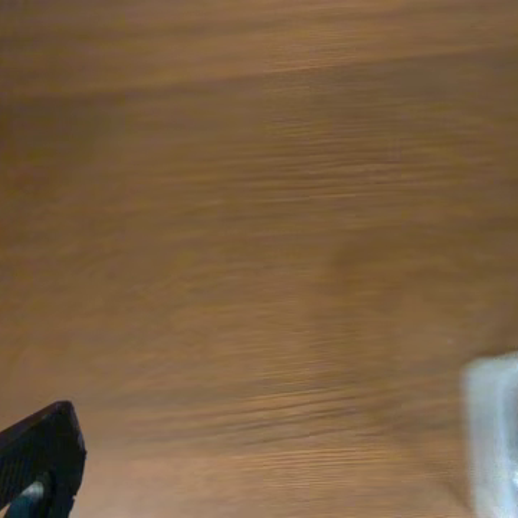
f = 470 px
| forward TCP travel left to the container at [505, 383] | 18.1cm. |
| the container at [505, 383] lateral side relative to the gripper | Right. |
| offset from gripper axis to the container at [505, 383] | 13.5cm right / 14.6cm down. |
